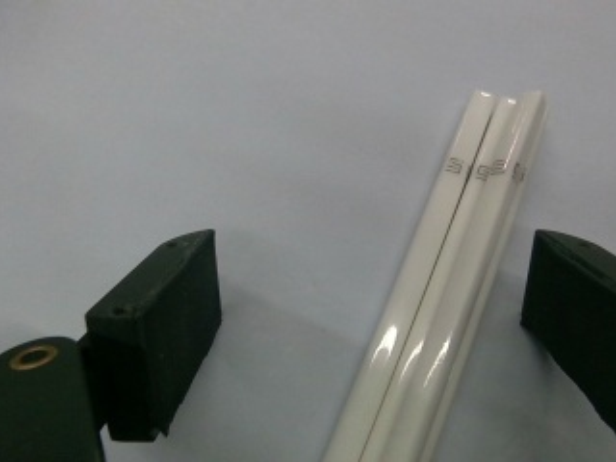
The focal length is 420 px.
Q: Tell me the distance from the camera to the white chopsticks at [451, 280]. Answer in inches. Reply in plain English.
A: I'd estimate 3.8 inches.
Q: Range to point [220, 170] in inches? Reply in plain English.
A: The depth is 5.0 inches.
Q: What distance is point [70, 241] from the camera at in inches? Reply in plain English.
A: Its depth is about 4.6 inches.
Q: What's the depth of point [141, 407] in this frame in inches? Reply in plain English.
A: Looks like 2.6 inches.
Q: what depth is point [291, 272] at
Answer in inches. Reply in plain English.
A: About 4.3 inches from the camera.
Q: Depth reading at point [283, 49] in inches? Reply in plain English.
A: Depth: 5.9 inches.
